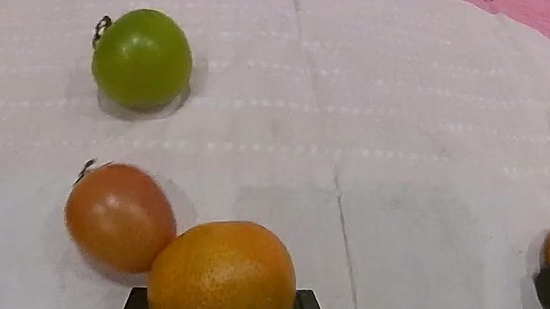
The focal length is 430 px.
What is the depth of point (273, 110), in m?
0.163
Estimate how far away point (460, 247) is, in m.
0.143
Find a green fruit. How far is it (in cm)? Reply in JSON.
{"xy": [142, 57], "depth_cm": 13.6}
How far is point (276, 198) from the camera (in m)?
0.145
